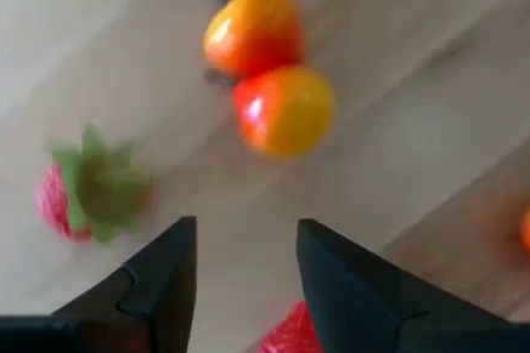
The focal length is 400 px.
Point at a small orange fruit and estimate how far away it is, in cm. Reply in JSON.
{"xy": [252, 41], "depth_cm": 12.7}
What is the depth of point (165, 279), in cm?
6.9
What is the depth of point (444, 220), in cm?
14.1
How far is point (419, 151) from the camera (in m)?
0.143
